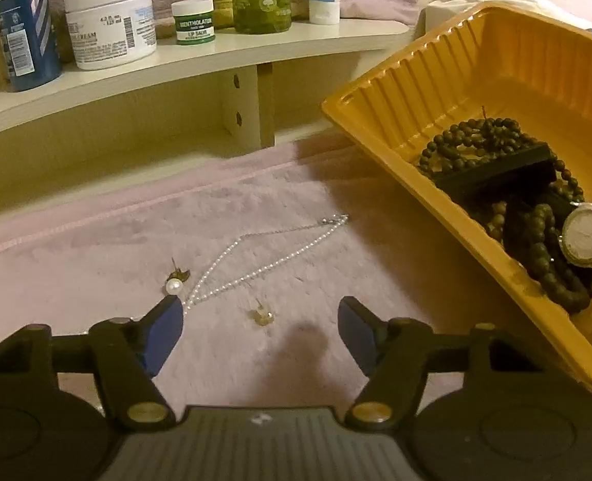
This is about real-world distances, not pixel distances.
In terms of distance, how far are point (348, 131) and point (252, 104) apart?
0.261 feet

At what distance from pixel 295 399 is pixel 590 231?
17.0 cm

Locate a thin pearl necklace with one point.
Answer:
(255, 251)

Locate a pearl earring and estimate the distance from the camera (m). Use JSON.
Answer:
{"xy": [173, 284], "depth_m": 0.195}

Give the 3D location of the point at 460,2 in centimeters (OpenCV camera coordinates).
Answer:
(21.1, -28.5, 37.4)

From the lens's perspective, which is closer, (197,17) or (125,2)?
(125,2)

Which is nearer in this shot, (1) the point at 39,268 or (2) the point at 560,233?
(2) the point at 560,233

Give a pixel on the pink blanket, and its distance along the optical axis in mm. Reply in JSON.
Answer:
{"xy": [65, 254], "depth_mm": 210}

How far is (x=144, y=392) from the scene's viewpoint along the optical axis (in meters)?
0.07

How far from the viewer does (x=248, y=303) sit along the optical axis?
19.1 centimetres

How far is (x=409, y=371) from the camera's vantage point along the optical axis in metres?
0.08

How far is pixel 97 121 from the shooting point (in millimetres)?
289

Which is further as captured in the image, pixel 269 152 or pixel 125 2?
pixel 269 152

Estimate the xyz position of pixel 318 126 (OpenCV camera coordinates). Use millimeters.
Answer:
(23, -110, 360)

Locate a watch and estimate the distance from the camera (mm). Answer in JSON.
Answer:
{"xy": [586, 238], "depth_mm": 160}

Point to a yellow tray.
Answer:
[373,125]

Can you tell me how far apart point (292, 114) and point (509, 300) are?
0.26m

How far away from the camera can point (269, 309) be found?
189 mm

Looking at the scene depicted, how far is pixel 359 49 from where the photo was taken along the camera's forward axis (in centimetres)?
26.8

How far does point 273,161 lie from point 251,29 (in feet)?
0.35

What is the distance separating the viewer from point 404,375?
7.5cm

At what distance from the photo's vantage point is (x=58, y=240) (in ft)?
0.72
